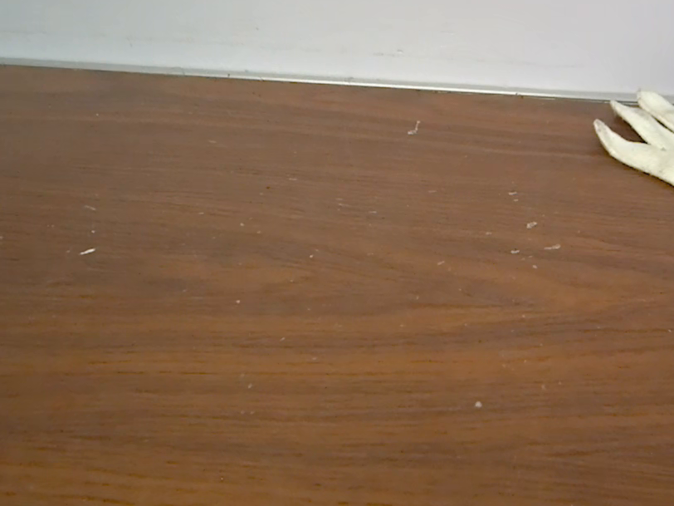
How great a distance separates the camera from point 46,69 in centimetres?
52.9

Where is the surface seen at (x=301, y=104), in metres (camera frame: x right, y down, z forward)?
(-0.022, -0.111, 0.466)

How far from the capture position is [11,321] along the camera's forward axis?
30.5 centimetres

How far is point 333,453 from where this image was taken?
22.5 centimetres

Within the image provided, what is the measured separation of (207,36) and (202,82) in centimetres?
4.4

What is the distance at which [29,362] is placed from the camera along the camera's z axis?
0.929 feet

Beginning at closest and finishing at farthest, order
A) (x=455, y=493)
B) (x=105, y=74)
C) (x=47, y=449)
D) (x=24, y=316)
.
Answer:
(x=455, y=493)
(x=47, y=449)
(x=24, y=316)
(x=105, y=74)

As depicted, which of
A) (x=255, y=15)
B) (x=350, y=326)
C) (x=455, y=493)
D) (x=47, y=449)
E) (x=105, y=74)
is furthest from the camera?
(x=105, y=74)

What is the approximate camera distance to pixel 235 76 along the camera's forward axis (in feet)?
1.610

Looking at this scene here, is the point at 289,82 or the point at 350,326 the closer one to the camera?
the point at 350,326

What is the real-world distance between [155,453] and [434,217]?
0.181m

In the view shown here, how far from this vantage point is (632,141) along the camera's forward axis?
38.0 centimetres

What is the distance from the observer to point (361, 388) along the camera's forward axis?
24.5 centimetres

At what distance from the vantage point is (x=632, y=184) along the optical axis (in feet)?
1.114

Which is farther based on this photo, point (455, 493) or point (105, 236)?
point (105, 236)

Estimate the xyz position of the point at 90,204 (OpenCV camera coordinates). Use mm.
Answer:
(-136, -27, 379)

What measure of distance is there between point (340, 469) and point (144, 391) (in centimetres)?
9.2

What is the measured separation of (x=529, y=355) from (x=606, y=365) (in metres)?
0.035

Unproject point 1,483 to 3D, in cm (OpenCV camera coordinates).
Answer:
(-11.2, 7.6, 23.9)

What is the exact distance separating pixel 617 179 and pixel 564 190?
0.041 m

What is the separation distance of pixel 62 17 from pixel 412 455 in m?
0.428

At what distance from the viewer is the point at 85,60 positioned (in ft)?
1.665

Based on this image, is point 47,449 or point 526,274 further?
point 526,274
